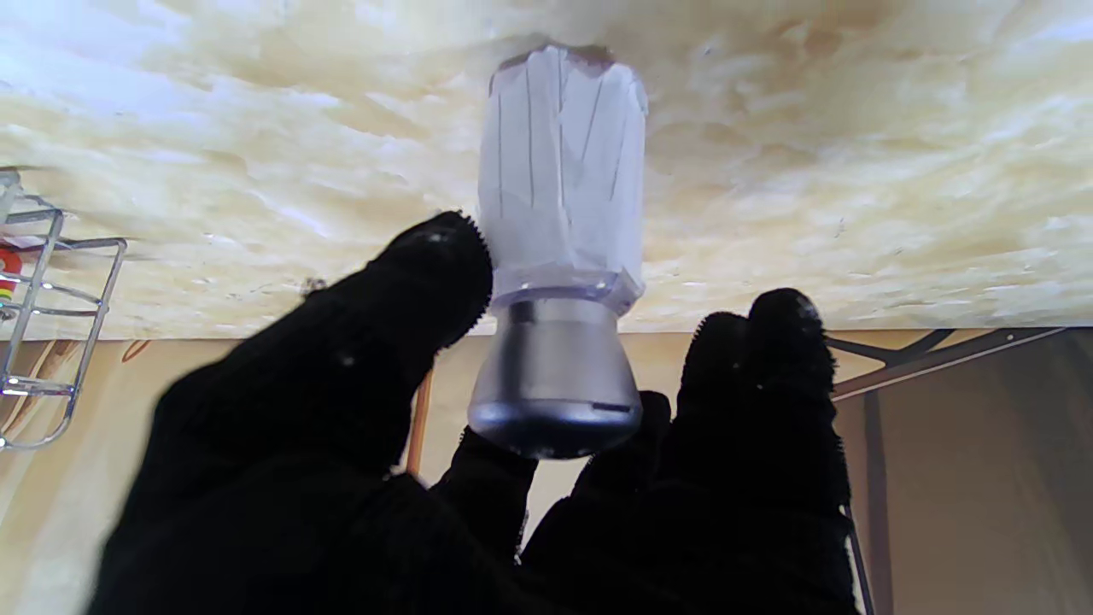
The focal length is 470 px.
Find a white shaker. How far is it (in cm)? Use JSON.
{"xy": [558, 231], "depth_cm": 9.4}
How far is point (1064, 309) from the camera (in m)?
0.28
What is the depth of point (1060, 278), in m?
0.23
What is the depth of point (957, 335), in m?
0.33
